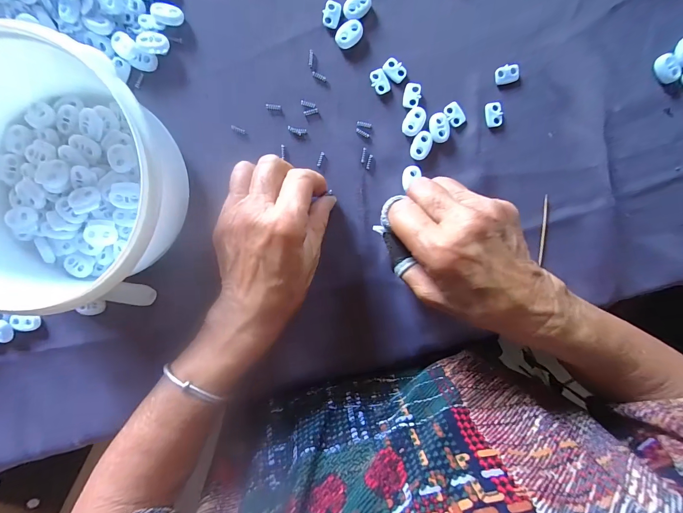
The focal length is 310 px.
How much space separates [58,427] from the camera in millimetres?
269

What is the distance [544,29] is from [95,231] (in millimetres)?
380

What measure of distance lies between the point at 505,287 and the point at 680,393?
170 millimetres

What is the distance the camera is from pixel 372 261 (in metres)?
0.262

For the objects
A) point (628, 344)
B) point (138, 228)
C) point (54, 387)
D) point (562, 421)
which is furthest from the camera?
point (54, 387)

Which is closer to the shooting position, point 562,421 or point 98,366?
point 562,421

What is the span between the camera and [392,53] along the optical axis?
0.792 feet

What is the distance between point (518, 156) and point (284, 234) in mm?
204

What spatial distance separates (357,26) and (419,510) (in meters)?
0.317

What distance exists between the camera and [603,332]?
0.665 feet

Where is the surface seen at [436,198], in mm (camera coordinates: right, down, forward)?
(60, -37, 193)

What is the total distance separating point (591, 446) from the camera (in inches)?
8.19

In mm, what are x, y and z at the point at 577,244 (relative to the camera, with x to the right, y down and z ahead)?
(203, -10, 264)

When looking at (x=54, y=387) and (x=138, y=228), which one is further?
(x=54, y=387)

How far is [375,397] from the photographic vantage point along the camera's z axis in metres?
0.255

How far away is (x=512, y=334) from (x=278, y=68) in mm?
257

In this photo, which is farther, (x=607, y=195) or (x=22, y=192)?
(x=607, y=195)

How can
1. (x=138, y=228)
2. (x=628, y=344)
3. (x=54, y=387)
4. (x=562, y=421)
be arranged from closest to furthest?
(x=138, y=228), (x=628, y=344), (x=562, y=421), (x=54, y=387)

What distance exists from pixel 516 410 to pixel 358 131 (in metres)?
0.239

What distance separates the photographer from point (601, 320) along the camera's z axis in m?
0.206

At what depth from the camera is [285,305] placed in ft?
0.657

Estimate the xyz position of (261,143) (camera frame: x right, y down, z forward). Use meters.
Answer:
(-0.065, -0.092, 0.247)

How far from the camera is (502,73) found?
9.58 inches
